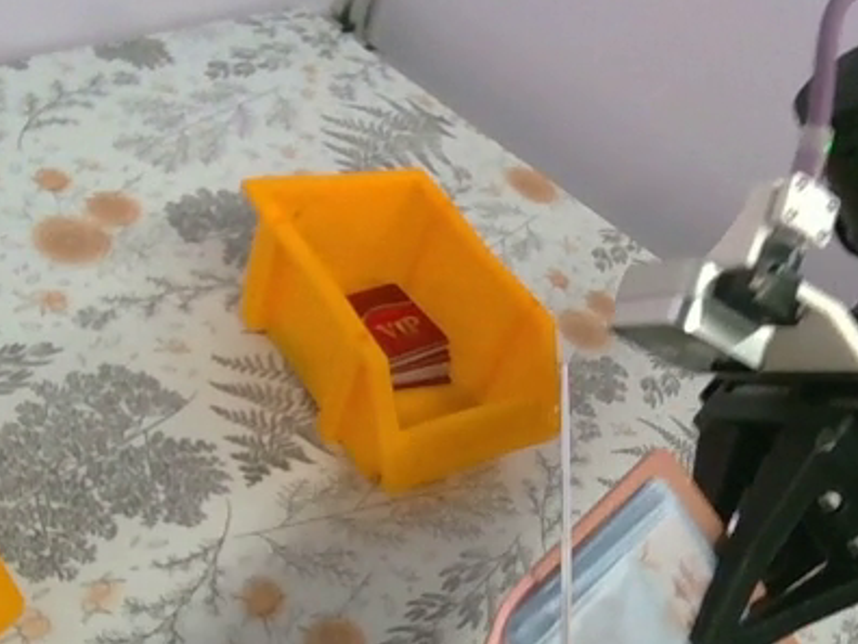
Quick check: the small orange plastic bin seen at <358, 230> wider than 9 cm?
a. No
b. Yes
b
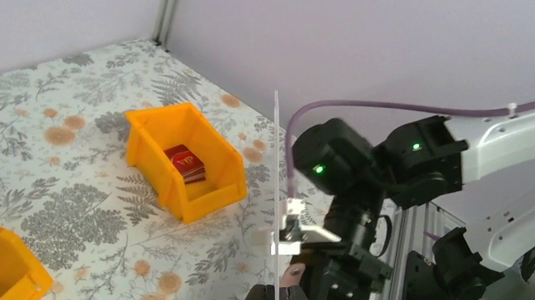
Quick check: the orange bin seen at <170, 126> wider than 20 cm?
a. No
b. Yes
a
